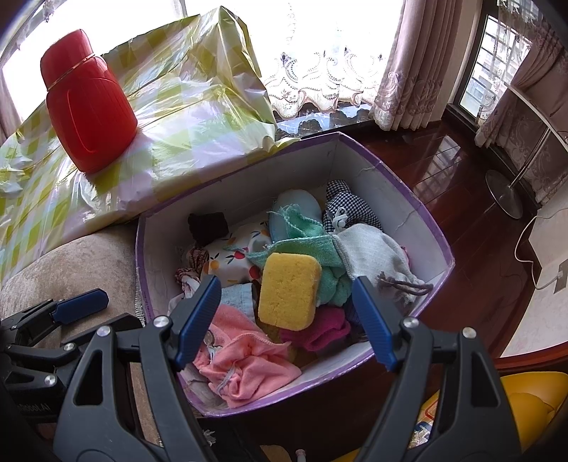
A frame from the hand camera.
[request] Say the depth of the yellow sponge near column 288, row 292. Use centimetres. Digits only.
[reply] 18.2
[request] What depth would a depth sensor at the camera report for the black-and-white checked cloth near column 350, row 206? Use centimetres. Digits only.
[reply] 27.8
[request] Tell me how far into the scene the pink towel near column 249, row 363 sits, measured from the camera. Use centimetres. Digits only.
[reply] 16.0
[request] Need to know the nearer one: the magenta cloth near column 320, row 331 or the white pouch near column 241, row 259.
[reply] magenta cloth
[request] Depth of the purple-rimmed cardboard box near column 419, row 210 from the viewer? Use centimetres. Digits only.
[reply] 23.3
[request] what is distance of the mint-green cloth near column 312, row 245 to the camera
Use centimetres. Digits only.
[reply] 20.7
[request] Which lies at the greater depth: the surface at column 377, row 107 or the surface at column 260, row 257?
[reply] surface at column 377, row 107
